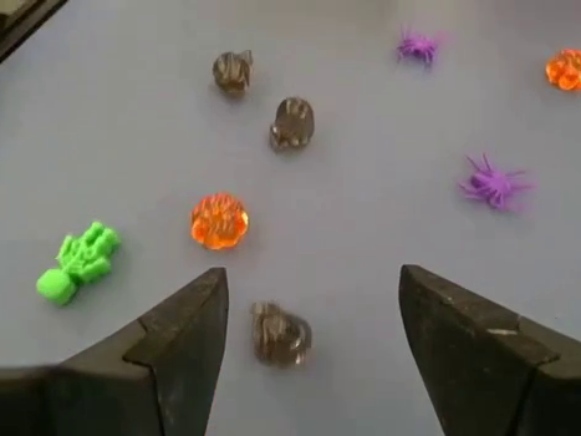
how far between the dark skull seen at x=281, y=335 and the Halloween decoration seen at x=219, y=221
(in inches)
2 in
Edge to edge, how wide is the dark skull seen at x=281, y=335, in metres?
0.02 m
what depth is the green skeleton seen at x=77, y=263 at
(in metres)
0.15 m
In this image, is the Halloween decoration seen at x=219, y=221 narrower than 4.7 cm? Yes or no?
yes
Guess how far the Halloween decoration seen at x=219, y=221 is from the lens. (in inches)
6 in
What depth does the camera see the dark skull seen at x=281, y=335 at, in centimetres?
14 cm
